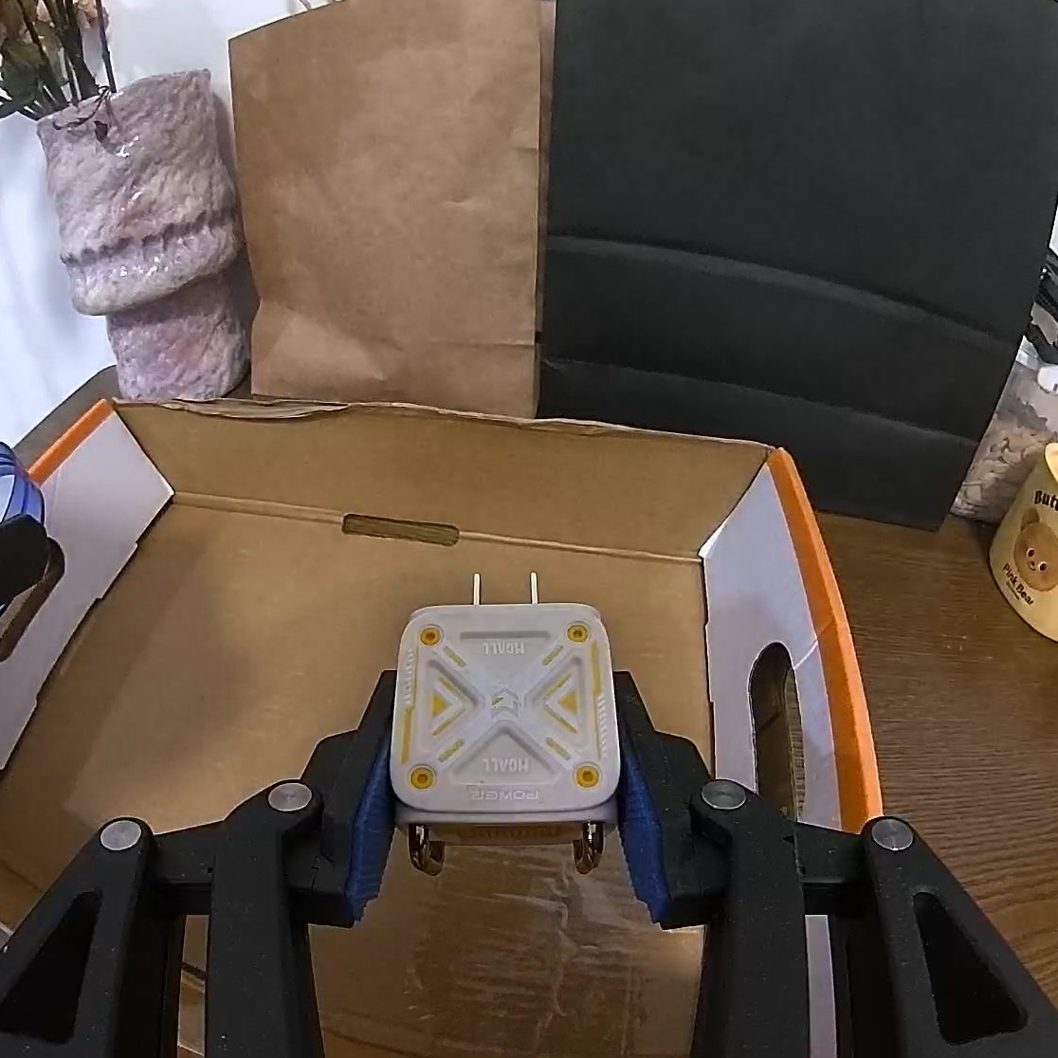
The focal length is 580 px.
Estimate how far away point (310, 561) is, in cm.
25.9
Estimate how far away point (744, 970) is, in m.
0.044
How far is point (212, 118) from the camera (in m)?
0.268
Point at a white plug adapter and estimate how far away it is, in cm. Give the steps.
Position in the image: (506, 717)
Endpoints: (394, 723), (615, 719)
Size in the image = sqrt((615 - 394)^2 + (723 - 719)^2) = 221 px
Physical size ≈ 3.7 cm
Depth = focal length * physical size / size in the image = 580 * 3.7 / 221 = 9.7 cm
